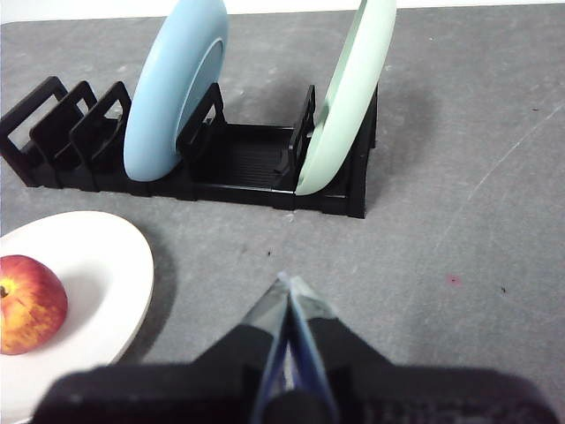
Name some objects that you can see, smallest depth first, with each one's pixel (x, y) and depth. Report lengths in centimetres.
1. light green plate: [352, 87], 26.4 cm
2. red apple: [34, 306], 29.2 cm
3. blue plate: [187, 55], 31.4 cm
4. white plate: [104, 265], 36.8 cm
5. black dish rack: [79, 144], 41.5 cm

